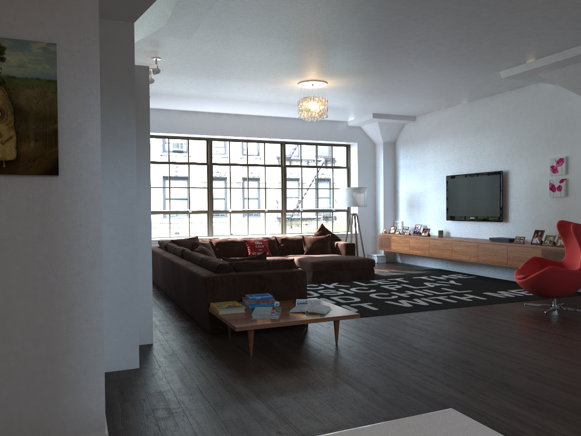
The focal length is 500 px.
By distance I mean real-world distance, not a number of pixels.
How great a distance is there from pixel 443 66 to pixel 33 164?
5568 mm

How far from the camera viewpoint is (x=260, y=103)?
868cm

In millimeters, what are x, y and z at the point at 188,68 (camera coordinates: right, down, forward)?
(-1323, -1932, 6501)

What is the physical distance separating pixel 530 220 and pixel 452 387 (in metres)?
5.13

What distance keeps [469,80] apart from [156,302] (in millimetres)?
5331

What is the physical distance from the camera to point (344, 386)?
10.9 feet

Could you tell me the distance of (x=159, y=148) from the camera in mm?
9508

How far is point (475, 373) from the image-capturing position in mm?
3551

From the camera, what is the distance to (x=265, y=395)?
125 inches

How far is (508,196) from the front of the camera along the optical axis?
7.98 m

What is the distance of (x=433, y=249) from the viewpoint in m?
8.98

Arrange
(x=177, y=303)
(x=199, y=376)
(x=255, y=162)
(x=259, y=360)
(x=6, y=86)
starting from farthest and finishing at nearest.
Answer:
(x=255, y=162) > (x=177, y=303) > (x=259, y=360) > (x=199, y=376) > (x=6, y=86)

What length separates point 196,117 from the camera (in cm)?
939

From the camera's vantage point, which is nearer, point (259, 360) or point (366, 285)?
point (259, 360)

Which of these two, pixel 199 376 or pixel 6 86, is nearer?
pixel 6 86

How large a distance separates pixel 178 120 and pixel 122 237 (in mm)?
5973

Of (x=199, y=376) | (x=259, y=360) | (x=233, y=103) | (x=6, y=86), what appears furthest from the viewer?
(x=233, y=103)

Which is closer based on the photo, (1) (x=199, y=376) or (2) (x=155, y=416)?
(2) (x=155, y=416)

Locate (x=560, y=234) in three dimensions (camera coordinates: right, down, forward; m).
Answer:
(3.21, 0.20, 5.97)

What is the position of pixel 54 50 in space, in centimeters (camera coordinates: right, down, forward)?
(-108, -77, 230)

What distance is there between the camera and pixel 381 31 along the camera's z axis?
5.20 metres

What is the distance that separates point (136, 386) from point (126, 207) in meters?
1.26

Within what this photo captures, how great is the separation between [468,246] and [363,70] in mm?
3438
